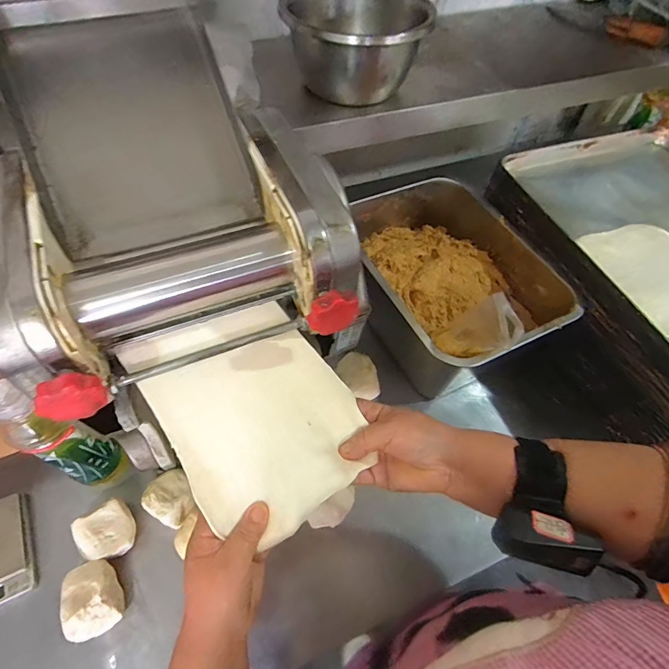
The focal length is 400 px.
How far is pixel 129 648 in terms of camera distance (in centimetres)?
44.9

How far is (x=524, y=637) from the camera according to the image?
0.257 meters

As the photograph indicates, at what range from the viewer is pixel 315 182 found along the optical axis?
0.358 meters

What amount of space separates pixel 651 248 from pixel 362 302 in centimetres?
52.4

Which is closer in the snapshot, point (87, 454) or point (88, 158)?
point (88, 158)

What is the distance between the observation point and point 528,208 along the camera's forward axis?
65.8cm

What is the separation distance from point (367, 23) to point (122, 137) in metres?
0.386

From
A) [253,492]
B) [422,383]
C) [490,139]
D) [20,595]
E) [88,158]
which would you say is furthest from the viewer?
[490,139]

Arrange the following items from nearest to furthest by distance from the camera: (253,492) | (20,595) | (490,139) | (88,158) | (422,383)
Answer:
(253,492) < (88,158) < (20,595) < (422,383) < (490,139)

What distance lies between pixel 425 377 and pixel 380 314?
130 mm

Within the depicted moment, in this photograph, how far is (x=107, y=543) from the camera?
0.457m

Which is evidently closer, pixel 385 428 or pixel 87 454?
pixel 385 428

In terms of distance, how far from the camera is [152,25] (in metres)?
0.410

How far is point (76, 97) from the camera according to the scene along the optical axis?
1.269 ft

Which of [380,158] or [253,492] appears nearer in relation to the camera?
[253,492]

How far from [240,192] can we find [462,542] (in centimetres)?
50.7

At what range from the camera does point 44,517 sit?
0.506 metres

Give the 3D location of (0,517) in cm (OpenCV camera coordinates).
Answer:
(-42.3, 23.3, 48.0)

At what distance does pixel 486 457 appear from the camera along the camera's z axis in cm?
33.1

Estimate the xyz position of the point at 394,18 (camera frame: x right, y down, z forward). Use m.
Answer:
(0.079, -0.418, 0.561)

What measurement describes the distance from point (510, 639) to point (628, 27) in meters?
0.947

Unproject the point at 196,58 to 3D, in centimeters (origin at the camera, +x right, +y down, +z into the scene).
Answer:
(-13.8, -27.2, 41.1)

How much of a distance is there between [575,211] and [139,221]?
695mm
